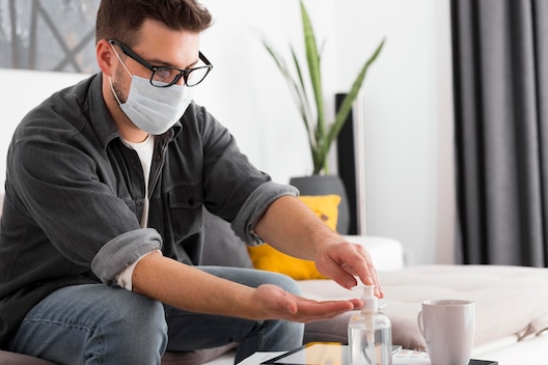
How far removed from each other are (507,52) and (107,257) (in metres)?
2.84

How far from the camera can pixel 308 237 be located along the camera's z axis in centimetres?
160

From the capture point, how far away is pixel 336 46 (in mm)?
4481

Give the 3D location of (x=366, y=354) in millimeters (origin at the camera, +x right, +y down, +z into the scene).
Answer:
(134, 248, 1269)

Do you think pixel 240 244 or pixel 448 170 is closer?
pixel 240 244

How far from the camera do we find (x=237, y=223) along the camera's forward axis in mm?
1785

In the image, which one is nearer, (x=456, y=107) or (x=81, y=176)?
(x=81, y=176)

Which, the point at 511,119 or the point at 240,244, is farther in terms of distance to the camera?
the point at 511,119

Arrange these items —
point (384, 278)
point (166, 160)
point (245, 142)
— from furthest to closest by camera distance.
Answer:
point (245, 142), point (384, 278), point (166, 160)

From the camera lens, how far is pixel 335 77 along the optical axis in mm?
4494

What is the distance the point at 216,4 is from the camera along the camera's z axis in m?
3.70

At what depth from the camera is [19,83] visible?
289 centimetres

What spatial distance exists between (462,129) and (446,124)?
0.46ft

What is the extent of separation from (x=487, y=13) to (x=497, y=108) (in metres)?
0.42

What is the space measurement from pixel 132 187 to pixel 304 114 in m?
2.20

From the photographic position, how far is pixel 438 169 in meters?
4.17

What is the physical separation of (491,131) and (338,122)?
671 mm

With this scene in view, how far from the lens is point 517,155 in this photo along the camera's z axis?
386 centimetres

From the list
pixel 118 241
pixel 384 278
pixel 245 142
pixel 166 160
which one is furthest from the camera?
pixel 245 142

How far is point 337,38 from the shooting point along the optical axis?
4469 mm

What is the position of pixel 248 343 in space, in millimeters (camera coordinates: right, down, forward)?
(-50, 317, 1725)

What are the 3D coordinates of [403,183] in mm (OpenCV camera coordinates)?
(628, 2, 4267)

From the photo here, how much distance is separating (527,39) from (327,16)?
1083 millimetres
